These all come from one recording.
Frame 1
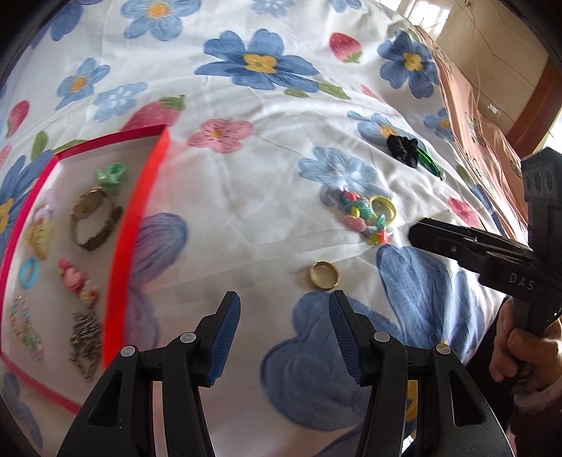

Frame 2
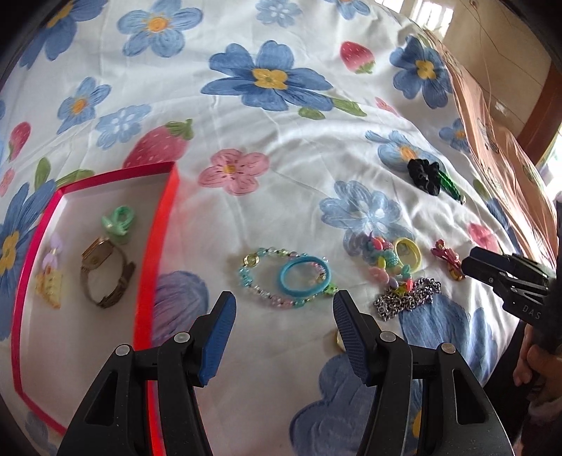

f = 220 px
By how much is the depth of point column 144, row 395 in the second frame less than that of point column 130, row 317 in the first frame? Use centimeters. 6.6 cm.
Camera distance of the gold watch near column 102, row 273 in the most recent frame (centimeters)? 15.0 cm.
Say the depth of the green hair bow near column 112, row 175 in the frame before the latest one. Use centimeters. 15.8 cm.
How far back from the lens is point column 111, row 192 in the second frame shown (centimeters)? 20.0 cm.
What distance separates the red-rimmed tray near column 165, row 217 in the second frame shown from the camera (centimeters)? 17.9 cm.
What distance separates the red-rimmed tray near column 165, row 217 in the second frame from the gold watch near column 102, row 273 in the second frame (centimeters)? 8.8 cm.
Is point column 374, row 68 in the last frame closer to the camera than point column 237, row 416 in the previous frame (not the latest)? No.
